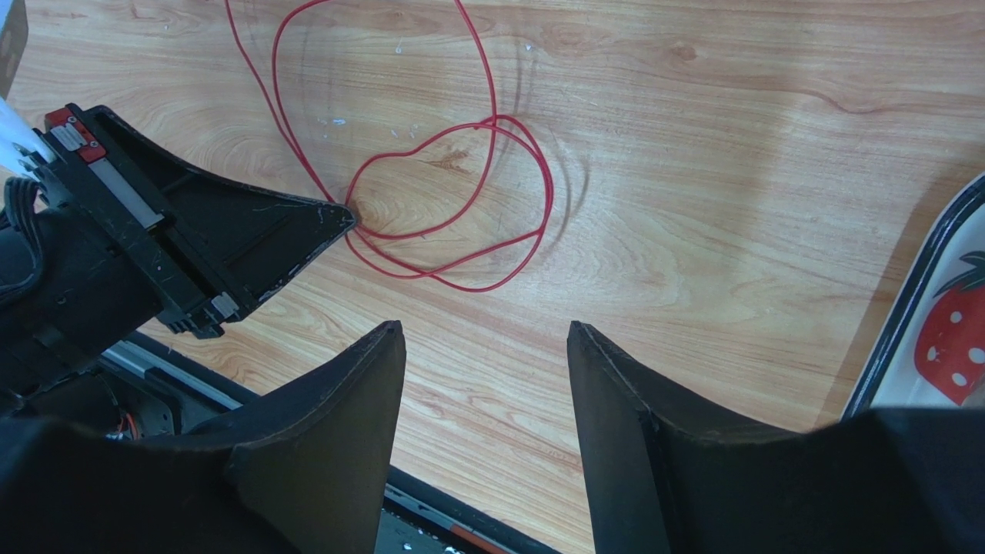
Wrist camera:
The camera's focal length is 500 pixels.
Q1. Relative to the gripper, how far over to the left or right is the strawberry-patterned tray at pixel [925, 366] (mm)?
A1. Right 153 millimetres

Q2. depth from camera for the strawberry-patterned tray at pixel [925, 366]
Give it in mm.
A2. 171 millimetres

